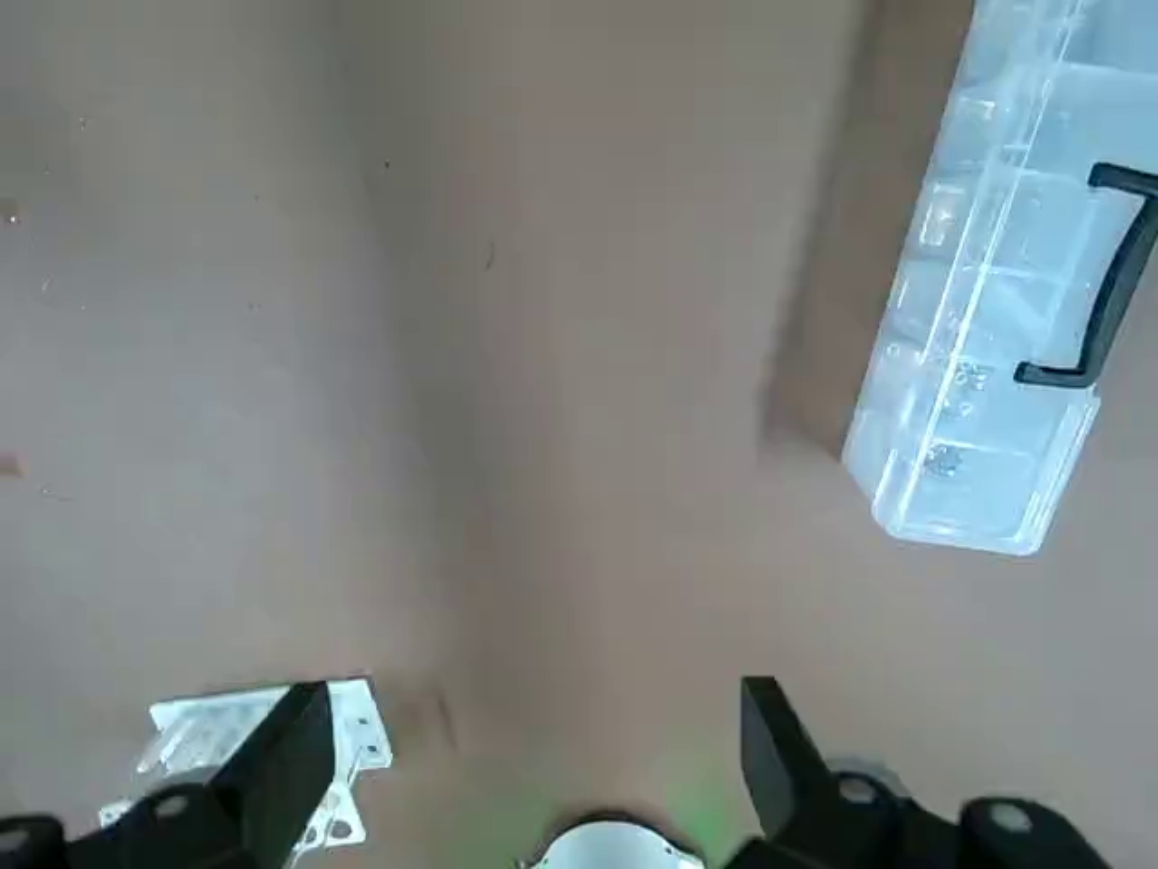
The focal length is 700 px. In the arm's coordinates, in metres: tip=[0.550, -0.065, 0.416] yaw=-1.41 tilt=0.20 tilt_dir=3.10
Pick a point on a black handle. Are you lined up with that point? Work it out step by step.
Black handle: pixel (1128, 281)
Spot straight below the gripper: (592, 344)
Offset right in the picture ≈ 0.319 m
Offset up in the picture ≈ 0.058 m
Picture right, in the arm's axes = (cos(yaw), sin(yaw)) = (cos(-1.41), sin(-1.41)) = (0.160, -0.987)
Picture up, in the arm's axes = (-sin(yaw), cos(yaw)) = (0.987, 0.160)
Move = offset right × picture right + offset up × picture up = 0.319 × (0.160, -0.987) + 0.058 × (0.987, 0.160) = (0.108, -0.306) m
New position = tip + move = (0.550, -0.065) + (0.108, -0.306) = (0.658, -0.371) m
Length of the move = √(0.108² + (-0.306)²) = 0.324 m
Lined up (within 0.02 m)? 0.324 ≥ 0.02, so no
